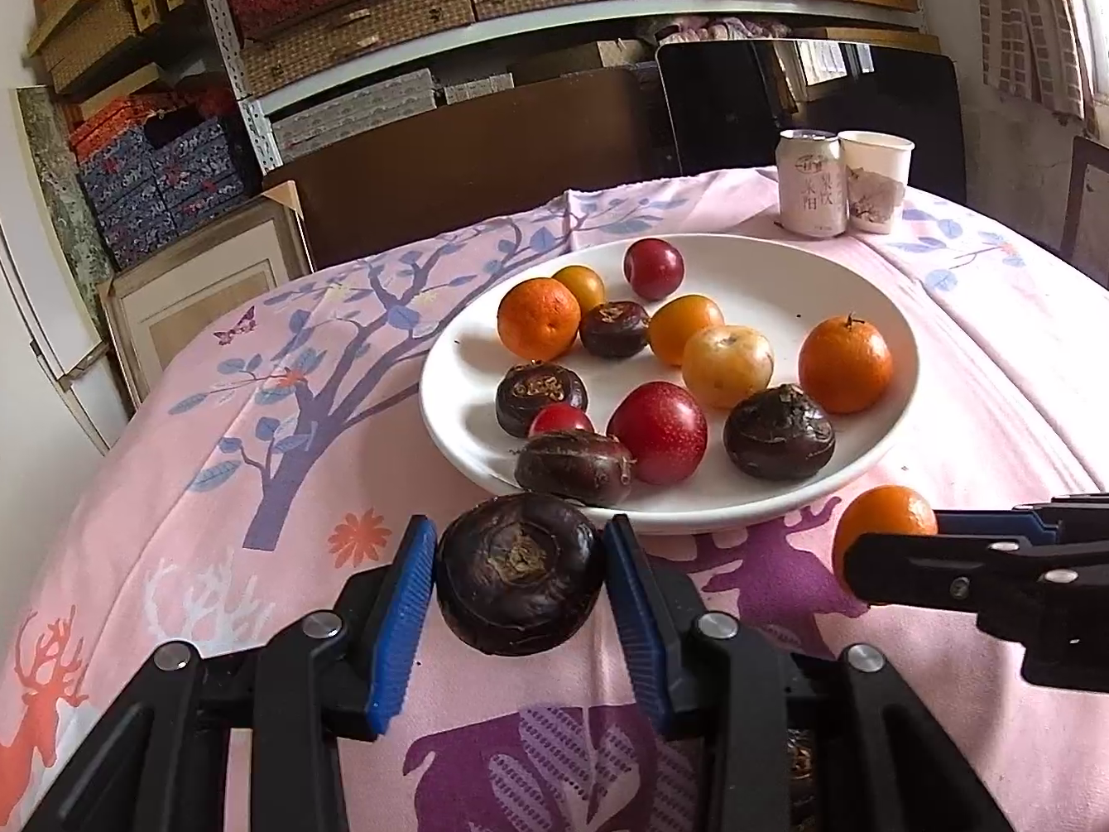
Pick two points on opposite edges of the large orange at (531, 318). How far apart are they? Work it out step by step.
Physical size: about 4.5 cm
Opposite edges: (497, 316), (579, 321)
Size in pixels = sqrt((579 - 497)^2 + (321 - 316)^2) = 82 px
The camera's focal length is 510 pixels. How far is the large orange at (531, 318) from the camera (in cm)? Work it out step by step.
Distance from the camera = focal length * physical size / size in pixels = 510 * 4.5 / 82 = 28.0 cm
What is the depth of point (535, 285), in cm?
27.2
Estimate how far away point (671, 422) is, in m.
0.180
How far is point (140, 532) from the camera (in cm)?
25.1
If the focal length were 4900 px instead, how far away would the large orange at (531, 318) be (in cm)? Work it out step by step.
Distance from the camera = focal length * physical size / size in pixels = 4900 * 4.5 / 82 = 268.9 cm
